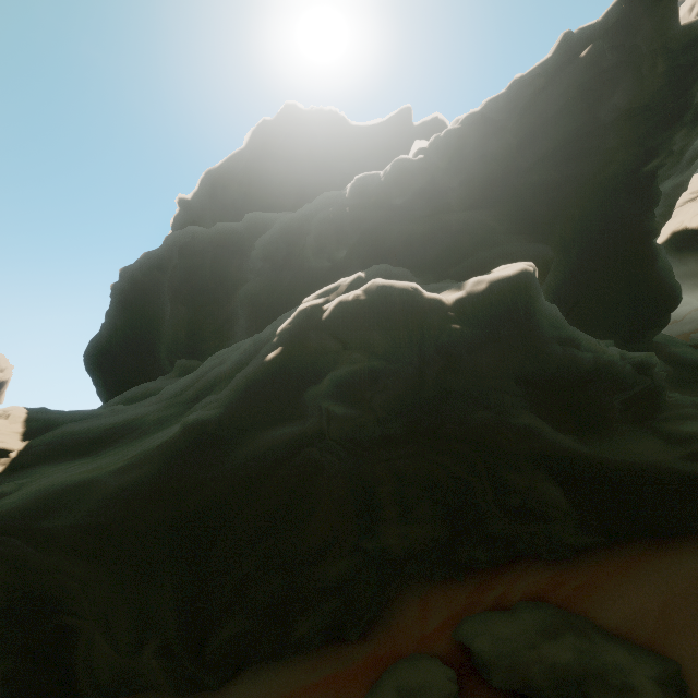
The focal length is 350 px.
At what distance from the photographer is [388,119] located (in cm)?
4781

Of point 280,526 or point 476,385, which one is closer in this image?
point 476,385

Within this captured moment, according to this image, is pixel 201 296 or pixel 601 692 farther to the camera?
pixel 201 296

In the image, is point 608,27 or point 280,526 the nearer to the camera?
point 280,526

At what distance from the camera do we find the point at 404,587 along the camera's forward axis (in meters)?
9.49

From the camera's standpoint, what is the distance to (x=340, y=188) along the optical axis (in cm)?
4634

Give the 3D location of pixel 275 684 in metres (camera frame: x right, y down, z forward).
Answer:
(-1.67, 7.61, 7.92)

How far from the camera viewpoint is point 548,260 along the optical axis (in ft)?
45.9

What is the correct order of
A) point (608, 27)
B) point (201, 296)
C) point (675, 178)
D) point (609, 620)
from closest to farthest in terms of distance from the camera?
point (609, 620), point (608, 27), point (675, 178), point (201, 296)

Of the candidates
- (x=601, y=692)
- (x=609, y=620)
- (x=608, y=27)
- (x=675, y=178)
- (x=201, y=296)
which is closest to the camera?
(x=601, y=692)

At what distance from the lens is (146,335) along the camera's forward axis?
95.0ft

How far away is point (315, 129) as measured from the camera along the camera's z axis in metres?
47.1

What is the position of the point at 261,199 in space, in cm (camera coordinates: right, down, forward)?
(-1107, -1891, 4400)

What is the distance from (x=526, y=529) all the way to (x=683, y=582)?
3.03 m

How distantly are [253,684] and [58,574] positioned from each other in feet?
19.2

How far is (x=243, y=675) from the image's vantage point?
27.4 feet

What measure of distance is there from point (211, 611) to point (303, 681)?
260cm

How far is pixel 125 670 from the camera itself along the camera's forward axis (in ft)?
30.8

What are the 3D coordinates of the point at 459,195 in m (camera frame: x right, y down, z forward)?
(6.40, -8.86, 20.17)

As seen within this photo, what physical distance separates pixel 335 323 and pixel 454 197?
1381 centimetres

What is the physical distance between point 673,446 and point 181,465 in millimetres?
11908

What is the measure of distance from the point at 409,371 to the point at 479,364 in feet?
5.60

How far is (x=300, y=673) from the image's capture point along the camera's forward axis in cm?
800
